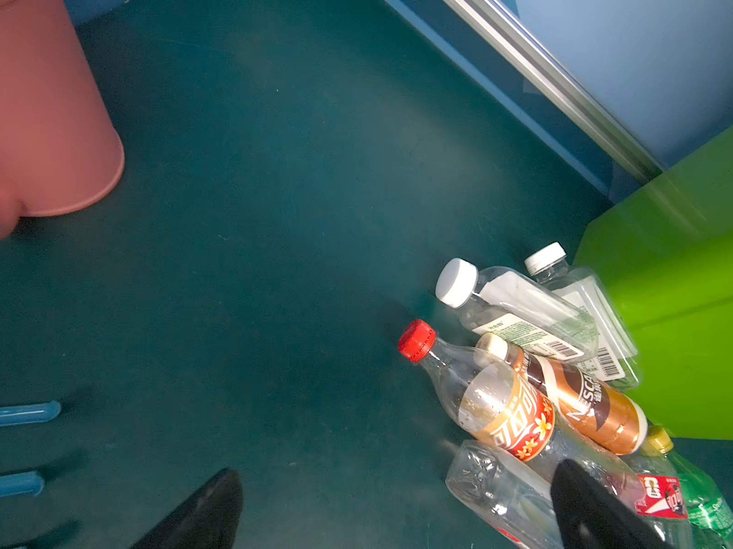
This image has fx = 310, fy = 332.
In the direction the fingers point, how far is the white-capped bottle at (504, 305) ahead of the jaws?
About 174 mm.
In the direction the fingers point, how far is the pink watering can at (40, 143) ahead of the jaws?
About 116 mm.
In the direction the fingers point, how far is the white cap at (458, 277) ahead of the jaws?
About 175 mm.
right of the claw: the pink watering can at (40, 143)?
No.
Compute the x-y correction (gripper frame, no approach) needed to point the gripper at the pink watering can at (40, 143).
Left: 179 mm, up: 83 mm.
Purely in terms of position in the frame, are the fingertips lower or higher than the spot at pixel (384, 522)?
Higher.
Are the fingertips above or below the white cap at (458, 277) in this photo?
Below.
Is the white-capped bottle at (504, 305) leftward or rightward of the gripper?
Right.
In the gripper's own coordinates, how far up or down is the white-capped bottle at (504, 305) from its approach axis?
Down: 40 mm.
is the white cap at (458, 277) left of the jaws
No.
